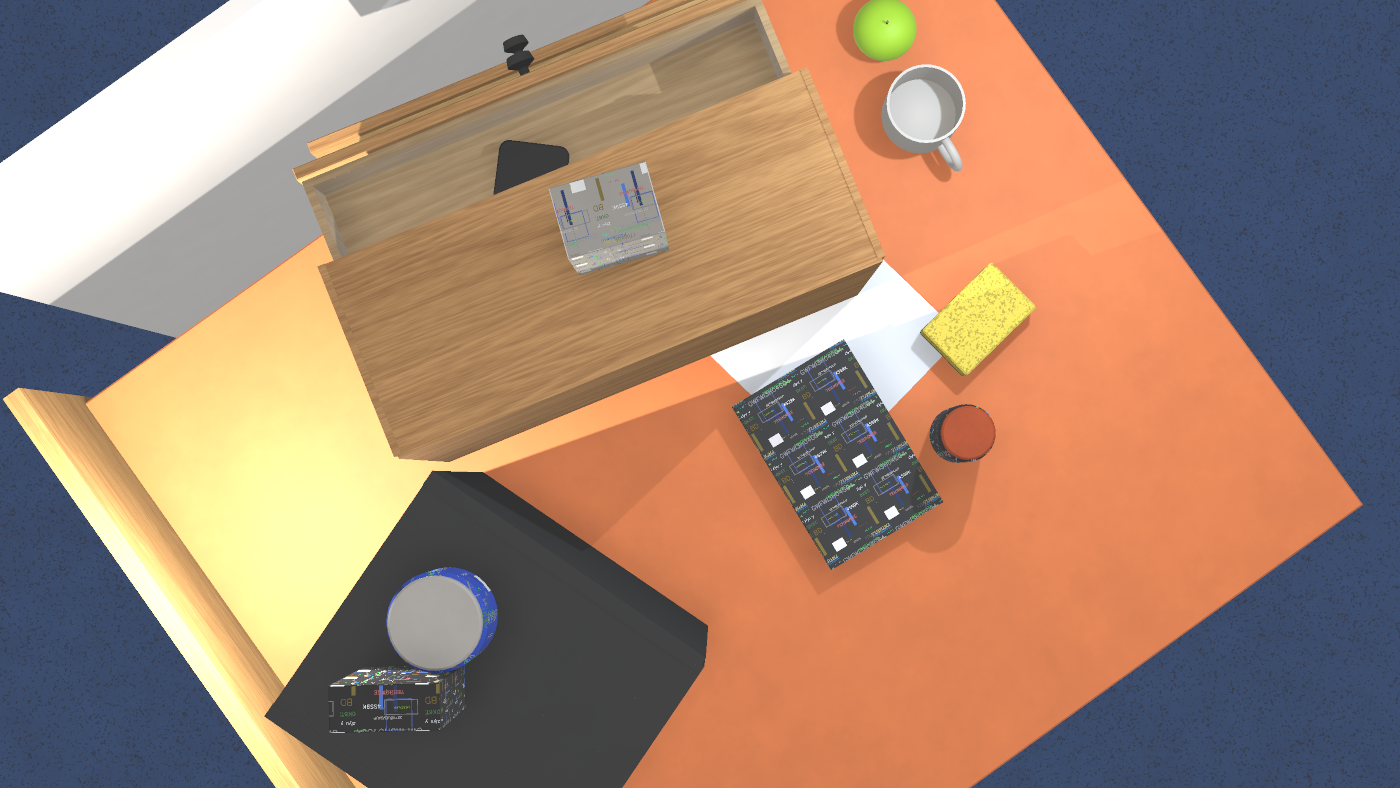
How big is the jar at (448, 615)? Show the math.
Physical size: about 10.0 cm
Endpoints: (392, 644), (492, 594)
Apparent size = sqrt((492 - 392)^2 + (644 - 594)^2) = 112 px
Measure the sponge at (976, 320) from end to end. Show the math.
Physical size: about 11.1 cm
Endpoints: (942, 355), (1013, 284)
Apparent size = sqrt((1013 - 942)^2 + (355 - 284)^2) = 100 px
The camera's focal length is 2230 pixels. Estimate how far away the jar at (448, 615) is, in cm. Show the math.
Depth = focal length * physical size / apparent size = 2230 * 10.0 / 112 = 199.1 cm
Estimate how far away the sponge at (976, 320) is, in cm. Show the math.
Depth = focal length * physical size / apparent size = 2230 * 11.1 / 100 = 247.5 cm
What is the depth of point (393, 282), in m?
2.114
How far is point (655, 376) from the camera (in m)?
2.477
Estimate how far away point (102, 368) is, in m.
3.461
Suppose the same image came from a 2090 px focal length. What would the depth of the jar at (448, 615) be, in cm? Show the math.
Depth = focal length * physical size / apparent size = 2090 * 10.0 / 112 = 186.6 cm
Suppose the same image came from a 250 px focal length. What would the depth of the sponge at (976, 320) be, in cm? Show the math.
Depth = focal length * physical size / apparent size = 250 * 11.1 / 100 = 27.8 cm
